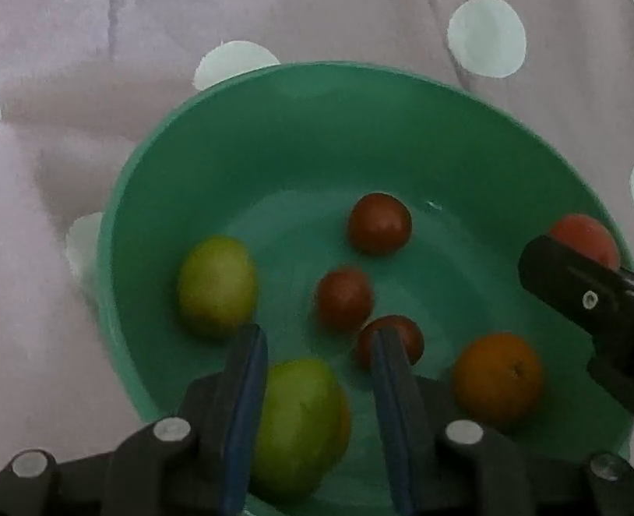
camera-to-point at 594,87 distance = 322 mm.
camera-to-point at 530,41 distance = 325 mm.
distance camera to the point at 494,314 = 231 mm.
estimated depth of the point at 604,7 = 311 mm.
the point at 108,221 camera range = 137 mm.
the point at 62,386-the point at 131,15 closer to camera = The point at 62,386.
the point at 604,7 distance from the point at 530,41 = 85 mm.
